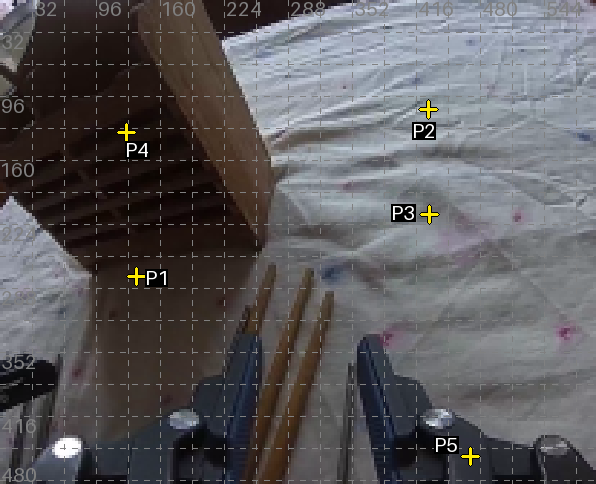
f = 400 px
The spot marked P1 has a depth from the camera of 234 mm.
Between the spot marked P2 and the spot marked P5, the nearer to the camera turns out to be the spot marked P5.
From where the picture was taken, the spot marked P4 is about 163 mm away.
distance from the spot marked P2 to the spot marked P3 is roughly 96 mm
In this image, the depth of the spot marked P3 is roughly 188 mm.
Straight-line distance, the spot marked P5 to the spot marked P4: 175 mm.
